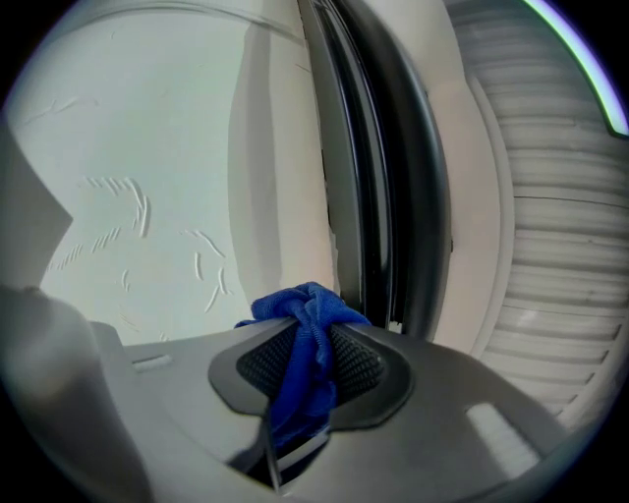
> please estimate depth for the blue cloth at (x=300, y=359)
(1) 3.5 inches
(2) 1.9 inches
1
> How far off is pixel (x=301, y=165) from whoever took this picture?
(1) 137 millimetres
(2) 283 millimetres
1
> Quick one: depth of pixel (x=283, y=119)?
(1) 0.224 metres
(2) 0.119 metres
2
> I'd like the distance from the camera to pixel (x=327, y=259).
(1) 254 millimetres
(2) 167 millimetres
2
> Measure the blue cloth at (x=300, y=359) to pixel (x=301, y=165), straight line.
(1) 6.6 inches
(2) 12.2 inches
1
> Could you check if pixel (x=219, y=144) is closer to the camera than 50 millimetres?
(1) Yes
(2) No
2
